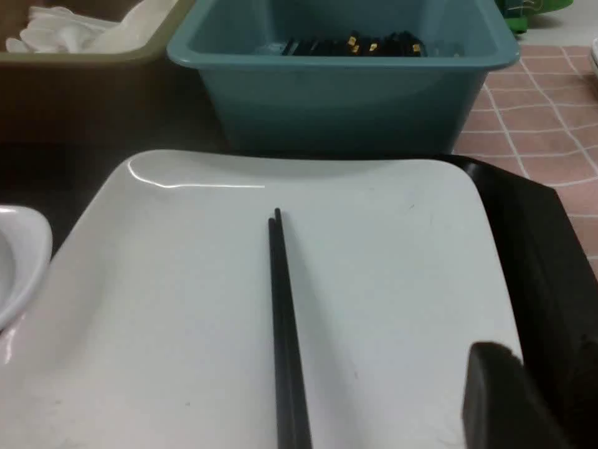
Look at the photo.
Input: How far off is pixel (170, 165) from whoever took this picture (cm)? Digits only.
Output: 40
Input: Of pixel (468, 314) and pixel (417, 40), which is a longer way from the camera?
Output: pixel (417, 40)
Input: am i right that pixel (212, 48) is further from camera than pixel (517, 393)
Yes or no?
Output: yes
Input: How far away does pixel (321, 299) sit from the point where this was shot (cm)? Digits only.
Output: 32
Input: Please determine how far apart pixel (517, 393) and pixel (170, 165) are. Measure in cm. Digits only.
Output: 35
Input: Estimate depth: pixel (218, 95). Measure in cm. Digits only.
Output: 39
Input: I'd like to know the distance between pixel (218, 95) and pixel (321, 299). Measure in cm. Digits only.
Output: 16
